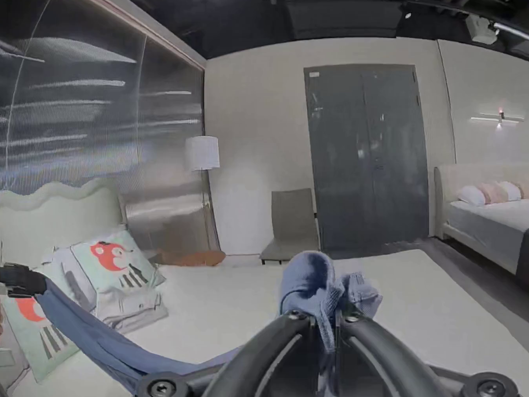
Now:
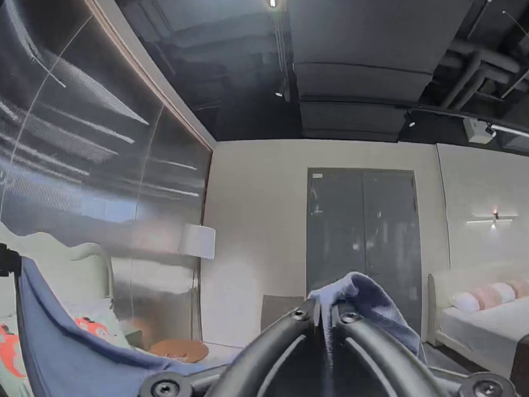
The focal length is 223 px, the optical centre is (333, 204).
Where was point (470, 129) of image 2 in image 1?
[472, 29]
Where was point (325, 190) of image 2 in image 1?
[323, 89]
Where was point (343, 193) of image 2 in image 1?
[343, 90]
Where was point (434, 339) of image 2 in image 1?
[442, 233]
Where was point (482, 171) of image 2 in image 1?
[487, 71]
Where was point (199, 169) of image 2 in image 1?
[193, 92]
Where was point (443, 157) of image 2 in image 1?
[446, 54]
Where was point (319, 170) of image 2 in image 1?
[316, 69]
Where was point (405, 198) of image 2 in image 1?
[407, 92]
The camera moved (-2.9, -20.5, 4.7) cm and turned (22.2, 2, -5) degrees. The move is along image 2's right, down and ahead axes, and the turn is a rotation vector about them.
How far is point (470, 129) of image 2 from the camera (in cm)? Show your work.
Same point in image 1: (472, 29)
Lens distortion: too large to triangulate
Depth by eye ~ 309.2 cm
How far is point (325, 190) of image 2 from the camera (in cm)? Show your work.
Same point in image 1: (323, 89)
Lens distortion: too large to triangulate
Depth by eye ~ 279.7 cm
